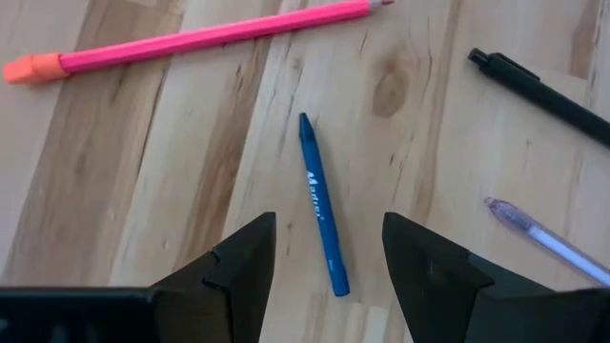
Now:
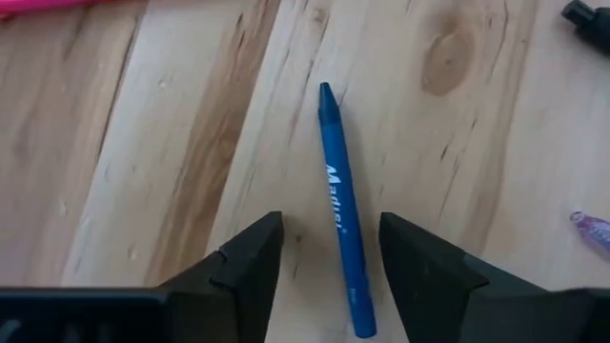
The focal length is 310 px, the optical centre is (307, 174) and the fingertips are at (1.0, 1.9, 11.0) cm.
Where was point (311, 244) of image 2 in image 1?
[299, 230]
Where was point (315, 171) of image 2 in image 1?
[298, 176]
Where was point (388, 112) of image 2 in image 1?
[350, 132]
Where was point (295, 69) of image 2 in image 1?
[281, 103]
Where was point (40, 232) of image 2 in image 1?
[96, 233]
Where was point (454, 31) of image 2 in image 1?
[393, 71]
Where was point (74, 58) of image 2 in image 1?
[118, 102]
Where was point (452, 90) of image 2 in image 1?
[395, 113]
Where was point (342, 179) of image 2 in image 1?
[319, 181]
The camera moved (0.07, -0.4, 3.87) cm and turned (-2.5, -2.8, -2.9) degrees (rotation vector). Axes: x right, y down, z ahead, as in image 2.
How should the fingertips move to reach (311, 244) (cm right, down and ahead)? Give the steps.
Match in image 1: (299, 230)
Lens distortion: small
Corrected for the turn = (299, 230) rotated by (2.5, 2.8, 2.9) degrees = (312, 216)
Parallax in y = 216 - 244 = -28 px
Pixels from centre = 216 - 174 = 42 px
Depth = (focal length * move down - pixels from centre * move ahead) / parallax = (310 * (-0.4) - 42 * 3.87) / (-28) = (-124 - 162.54) / (-28) = -286.54 / (-28) = 10.2 cm
Right of the camera = (x - centre x) * depth / focal length = (311 - 307) * 10.2 / 310 = 0.1 cm
Down from the camera = (y - centre y) * depth / focal length = (244 - 174) * 10.2 / 310 = 2.3 cm
Offset = (right, down, depth) - fingertips = (0.1, 2.3, 10.2) - (1.0, 1.9, 11.0) = (-0.9, 0.4, -0.8) cm
Between the fingers? yes
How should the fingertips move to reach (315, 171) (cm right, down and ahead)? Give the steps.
Match in image 1: (298, 176)
Lens distortion: small
Corrected for the turn = (298, 176) rotated by (2.5, 2.8, 2.9) degrees = (313, 162)
Parallax in y = 162 - 171 = -9 px, too small to triangulate
Depth: about 10.6 cm
Right of the camera = (x - centre x) * depth / focal length = (315 - 307) * 10.6 / 310 = 0.3 cm
Down from the camera = (y - centre y) * depth / focal length = (171 - 174) * 10.6 / 310 = -0.1 cm
Offset = (right, down, depth) - fingertips = (0.3, -0.1, 10.6) - (1.0, 1.9, 11.0) = (-0.7, -2.0, -0.4) cm
Between the fingers? no
